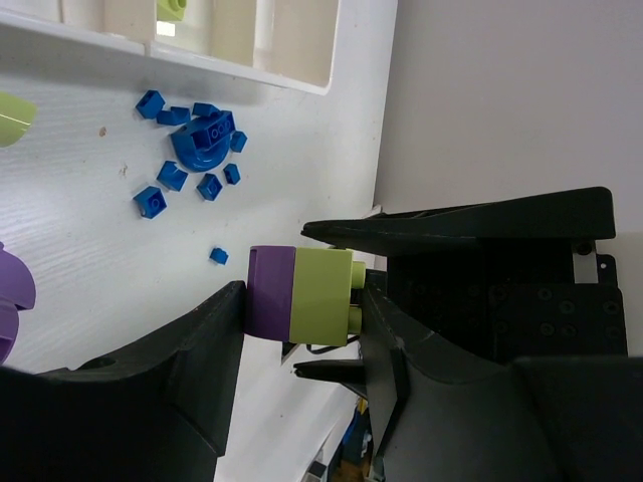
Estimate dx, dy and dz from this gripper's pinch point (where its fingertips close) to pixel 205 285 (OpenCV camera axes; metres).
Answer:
(-0.100, 0.019, 0.201)

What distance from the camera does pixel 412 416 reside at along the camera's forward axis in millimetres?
69

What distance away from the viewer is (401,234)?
0.511ft

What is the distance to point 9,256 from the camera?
0.171m

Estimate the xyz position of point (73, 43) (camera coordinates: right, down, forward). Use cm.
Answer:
(-13.0, -10.5, 20.2)

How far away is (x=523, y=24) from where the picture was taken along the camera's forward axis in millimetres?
611

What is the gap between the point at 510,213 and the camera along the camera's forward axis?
0.536 ft

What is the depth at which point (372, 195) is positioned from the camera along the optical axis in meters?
0.758

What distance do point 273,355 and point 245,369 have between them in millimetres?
69

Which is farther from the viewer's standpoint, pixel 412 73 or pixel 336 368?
pixel 412 73

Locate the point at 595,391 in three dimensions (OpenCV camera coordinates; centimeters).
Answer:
(2.2, 1.2, 3.2)

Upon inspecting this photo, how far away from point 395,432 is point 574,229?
0.123 metres

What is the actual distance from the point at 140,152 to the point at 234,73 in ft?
0.272

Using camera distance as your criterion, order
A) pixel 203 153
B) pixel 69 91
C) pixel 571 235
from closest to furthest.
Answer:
1. pixel 571 235
2. pixel 69 91
3. pixel 203 153

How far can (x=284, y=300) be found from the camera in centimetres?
13.4

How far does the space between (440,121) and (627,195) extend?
1.064 feet

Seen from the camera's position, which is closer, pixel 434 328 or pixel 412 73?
pixel 434 328

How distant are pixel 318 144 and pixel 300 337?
1.291 ft

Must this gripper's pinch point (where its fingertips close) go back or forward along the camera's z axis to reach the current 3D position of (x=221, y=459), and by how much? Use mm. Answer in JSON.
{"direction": "back", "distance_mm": 43}

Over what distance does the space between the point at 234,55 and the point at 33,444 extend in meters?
0.282

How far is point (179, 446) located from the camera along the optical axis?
0.247 ft

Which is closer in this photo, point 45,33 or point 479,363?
point 479,363

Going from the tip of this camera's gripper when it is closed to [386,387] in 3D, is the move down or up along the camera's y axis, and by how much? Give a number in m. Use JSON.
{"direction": "down", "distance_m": 0.017}

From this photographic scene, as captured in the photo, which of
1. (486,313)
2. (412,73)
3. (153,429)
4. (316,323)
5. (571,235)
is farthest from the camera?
(412,73)

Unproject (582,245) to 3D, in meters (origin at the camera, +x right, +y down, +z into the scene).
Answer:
(0.117, -0.001, 0.176)

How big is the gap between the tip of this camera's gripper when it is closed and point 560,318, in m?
0.111

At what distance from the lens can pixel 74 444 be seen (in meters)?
0.049
